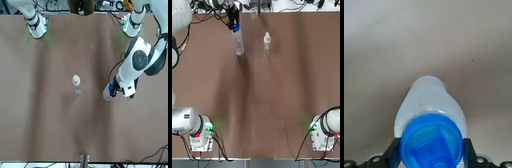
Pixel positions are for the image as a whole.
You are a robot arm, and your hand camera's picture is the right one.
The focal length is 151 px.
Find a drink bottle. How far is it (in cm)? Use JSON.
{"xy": [428, 101], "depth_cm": 17.3}
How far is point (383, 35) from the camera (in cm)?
36.0
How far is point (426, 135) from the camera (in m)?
0.137
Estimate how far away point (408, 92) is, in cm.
24.8
